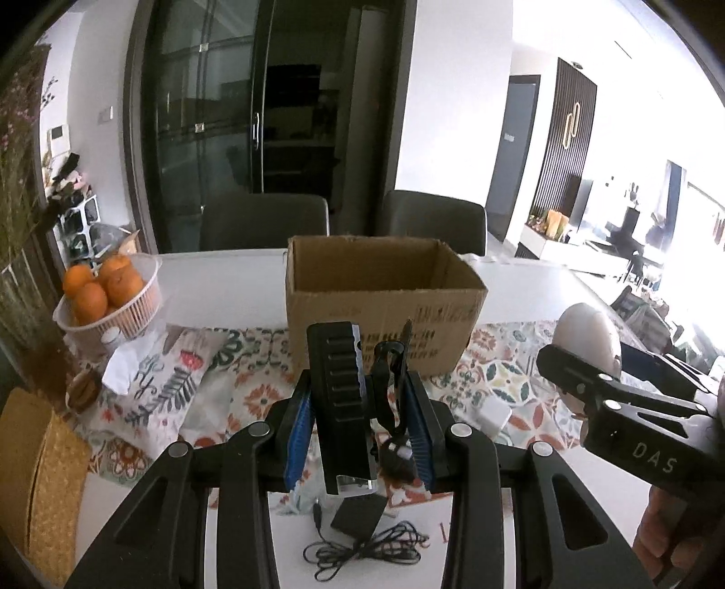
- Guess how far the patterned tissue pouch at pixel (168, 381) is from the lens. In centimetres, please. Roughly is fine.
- ~27 cm
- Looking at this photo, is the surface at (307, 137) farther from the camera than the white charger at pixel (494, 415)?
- yes
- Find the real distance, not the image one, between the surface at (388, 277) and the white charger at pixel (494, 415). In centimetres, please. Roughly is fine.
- ~26 cm
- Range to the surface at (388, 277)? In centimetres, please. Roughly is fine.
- ~44 cm
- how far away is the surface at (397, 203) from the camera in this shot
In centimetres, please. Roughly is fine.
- ~85 cm
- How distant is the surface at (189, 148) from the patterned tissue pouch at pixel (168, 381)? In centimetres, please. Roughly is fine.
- ~153 cm
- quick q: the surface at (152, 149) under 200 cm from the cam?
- yes
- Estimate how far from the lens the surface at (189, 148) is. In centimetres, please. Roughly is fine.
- ~117 cm
